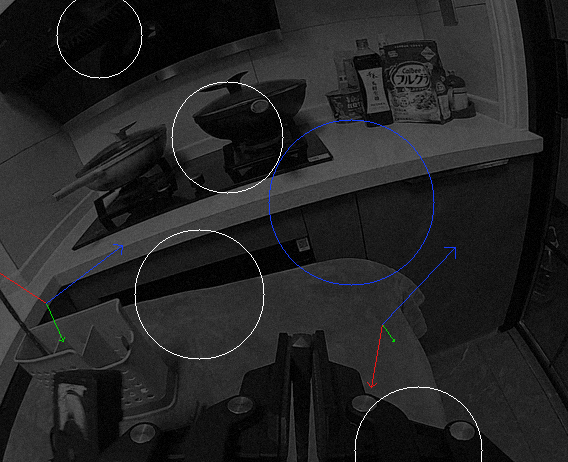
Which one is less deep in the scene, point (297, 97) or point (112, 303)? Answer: Point (112, 303) is closer to the camera.
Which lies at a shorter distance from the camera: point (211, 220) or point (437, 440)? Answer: I'd say point (437, 440).
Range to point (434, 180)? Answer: I'd say 638 millimeters.
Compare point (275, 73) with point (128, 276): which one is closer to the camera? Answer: Point (128, 276), it seems.
